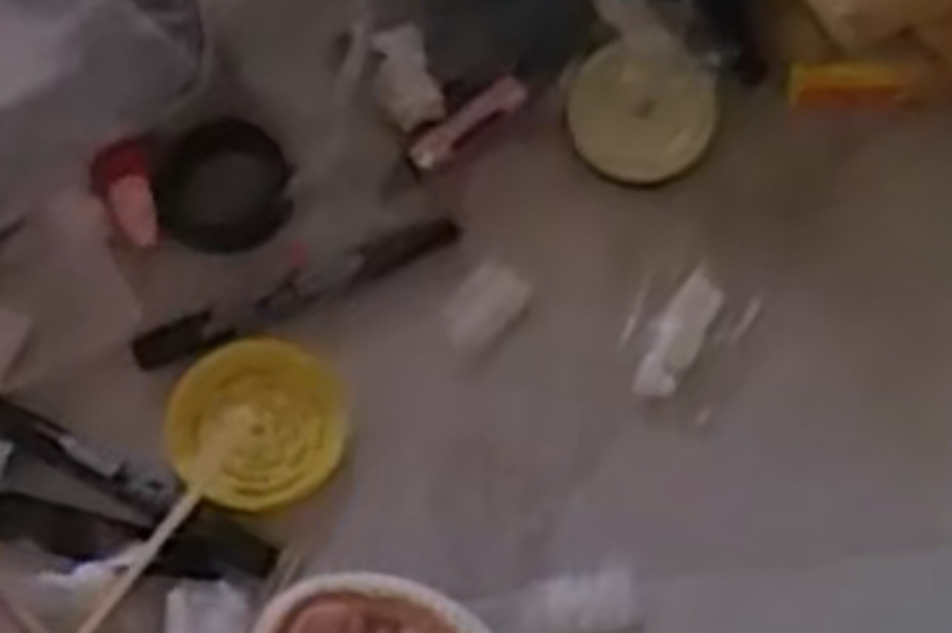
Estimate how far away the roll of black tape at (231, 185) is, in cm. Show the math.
Opposite edges: (152, 180), (290, 179)
True span ~ 5.3 cm
Span in pixels = sqrt((290 - 152)**2 + (180 - 179)**2) = 138 px
Focal length ~ 1820 px
Depth = focal length * true span / span in pixels = 1820 * 5.3 / 138 = 69.9 cm
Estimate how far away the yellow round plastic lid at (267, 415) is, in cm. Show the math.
Opposite edges: (163, 425), (350, 425)
True span ~ 7.0 cm
Span in pixels = 350 - 163 = 187 px
Depth = focal length * true span / span in pixels = 1820 * 7.0 / 187 = 68.1 cm
